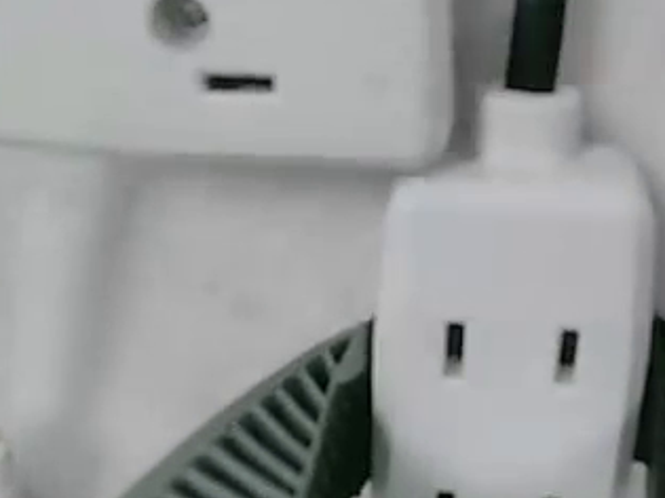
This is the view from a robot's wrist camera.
Q1. Is the surface at (x=355, y=178) or is the surface at (x=216, y=68) the farther one from the camera? Tell me briefly.
A1. The surface at (x=355, y=178) is further away.

Q2. Is the surface at (x=121, y=416) or is the white two-outlet socket block at (x=511, y=241) the farther one from the camera? Tell me briefly.
A2. The surface at (x=121, y=416) is further away.

Q3. Is the surface at (x=275, y=330) or is the surface at (x=471, y=201) the farther one from the camera? Tell me briefly.
A3. The surface at (x=275, y=330) is further away.

Q4. How far does the surface at (x=619, y=336) lie from the point of view of this shot? Tell me briefly.
A4. 99 mm or so.

Q5. What's the camera depth reading for the surface at (x=193, y=456)? Tell me briefly.
A5. Depth: 101 mm.

Q6. what's the real distance the white two-outlet socket block at (x=511, y=241) to the surface at (x=121, y=416)
Tell me briefly.
A6. Estimated: 69 mm.

